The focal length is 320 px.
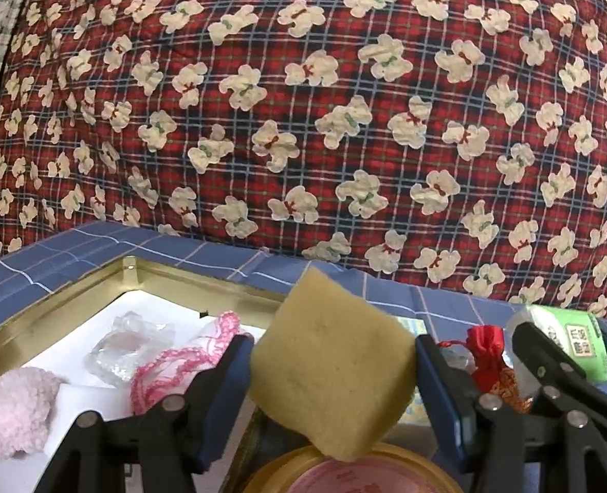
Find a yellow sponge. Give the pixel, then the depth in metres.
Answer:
(331, 367), 0.104 metres

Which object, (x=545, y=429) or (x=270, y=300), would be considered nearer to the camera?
(x=545, y=429)

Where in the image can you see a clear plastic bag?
[128, 346]

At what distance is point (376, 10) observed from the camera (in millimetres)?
353

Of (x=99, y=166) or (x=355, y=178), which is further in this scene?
(x=99, y=166)

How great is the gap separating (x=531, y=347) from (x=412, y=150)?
13.97 inches

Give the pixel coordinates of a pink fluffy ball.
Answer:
[12, 411]

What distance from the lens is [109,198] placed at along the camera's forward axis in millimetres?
543

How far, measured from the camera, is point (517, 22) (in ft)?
0.995

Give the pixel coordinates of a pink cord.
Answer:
[171,362]

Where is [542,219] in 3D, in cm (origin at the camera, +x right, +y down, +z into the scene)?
(39.9, -5.1, 41.6)

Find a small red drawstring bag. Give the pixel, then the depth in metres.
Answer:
[488, 346], 0.212 metres

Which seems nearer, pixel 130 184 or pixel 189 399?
pixel 189 399

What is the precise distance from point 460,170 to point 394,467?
1.355 feet

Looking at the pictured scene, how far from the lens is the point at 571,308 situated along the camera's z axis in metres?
0.442

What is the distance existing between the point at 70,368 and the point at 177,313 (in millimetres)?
123

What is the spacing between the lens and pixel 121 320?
0.237 m

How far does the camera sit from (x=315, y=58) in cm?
38.7

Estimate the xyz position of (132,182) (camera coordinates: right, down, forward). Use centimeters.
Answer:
(-31.4, -11.9, 50.6)

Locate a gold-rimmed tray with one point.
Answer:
[61,295]

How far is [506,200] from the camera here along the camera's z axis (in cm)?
42.2

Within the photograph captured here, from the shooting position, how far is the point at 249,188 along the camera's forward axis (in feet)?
1.518

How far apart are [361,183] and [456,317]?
23.2 centimetres
